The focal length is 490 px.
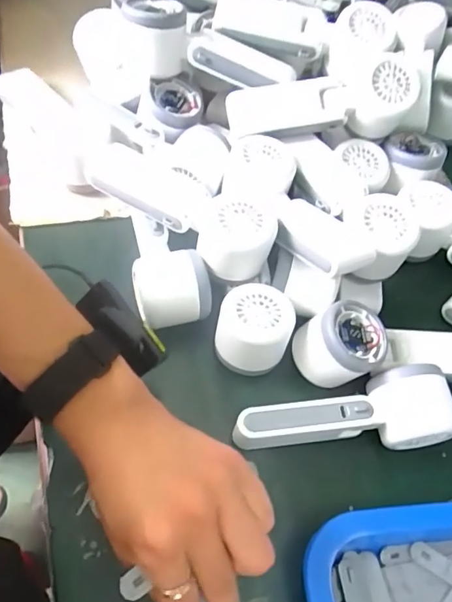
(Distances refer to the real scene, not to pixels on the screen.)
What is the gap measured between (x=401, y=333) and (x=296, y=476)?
152mm

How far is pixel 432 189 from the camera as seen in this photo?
0.48 m

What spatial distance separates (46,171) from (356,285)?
0.32m

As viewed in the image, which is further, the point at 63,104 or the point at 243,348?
the point at 63,104

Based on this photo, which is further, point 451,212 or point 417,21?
point 417,21

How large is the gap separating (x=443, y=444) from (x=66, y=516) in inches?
11.84

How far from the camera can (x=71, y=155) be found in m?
0.48

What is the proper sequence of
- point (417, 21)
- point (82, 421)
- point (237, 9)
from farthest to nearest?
point (417, 21) > point (237, 9) > point (82, 421)

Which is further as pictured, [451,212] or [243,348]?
[451,212]

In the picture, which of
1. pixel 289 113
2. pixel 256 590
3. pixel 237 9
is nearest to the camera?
pixel 256 590

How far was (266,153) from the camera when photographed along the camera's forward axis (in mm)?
440

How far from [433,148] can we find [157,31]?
0.28 m

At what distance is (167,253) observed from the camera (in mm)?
417

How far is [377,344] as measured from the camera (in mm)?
392

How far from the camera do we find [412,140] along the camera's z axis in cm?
50.9

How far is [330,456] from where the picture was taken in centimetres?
38.3

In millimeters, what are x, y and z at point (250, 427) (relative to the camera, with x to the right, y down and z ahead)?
(18, 91, 348)

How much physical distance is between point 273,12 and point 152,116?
0.15 m

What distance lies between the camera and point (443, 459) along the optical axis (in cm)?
40.0

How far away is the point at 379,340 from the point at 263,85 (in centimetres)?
25.0

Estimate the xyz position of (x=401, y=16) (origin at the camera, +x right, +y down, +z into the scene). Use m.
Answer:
(0.190, -0.309, 0.582)

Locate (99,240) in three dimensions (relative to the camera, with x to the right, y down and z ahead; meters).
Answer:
(-0.124, -0.059, 0.487)

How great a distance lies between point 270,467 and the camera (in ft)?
1.23
